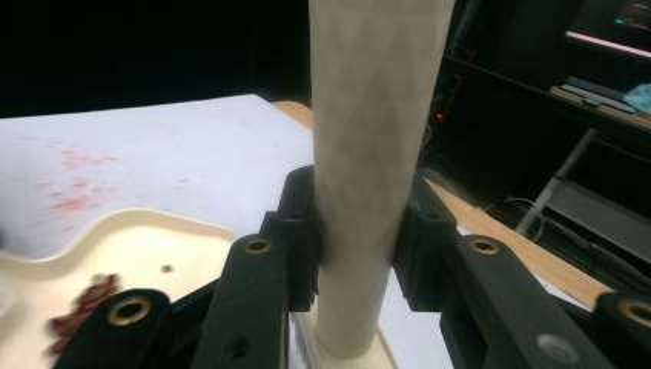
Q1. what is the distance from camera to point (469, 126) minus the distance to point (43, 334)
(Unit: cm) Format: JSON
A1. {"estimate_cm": 163}

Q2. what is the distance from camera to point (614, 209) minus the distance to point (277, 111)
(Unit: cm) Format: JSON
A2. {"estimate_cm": 77}

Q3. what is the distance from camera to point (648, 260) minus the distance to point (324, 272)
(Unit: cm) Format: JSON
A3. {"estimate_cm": 121}

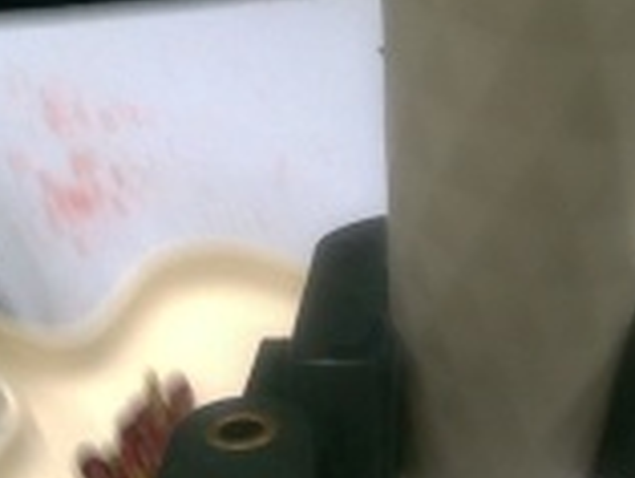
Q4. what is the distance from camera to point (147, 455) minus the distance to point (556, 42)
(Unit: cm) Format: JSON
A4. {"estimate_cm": 21}

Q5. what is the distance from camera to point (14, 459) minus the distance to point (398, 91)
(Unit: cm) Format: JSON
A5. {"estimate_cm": 20}

